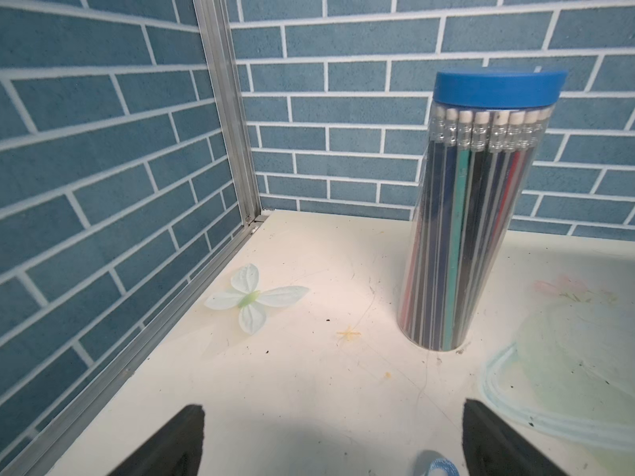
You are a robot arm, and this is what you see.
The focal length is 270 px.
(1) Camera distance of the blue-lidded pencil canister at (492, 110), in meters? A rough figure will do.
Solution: 0.14
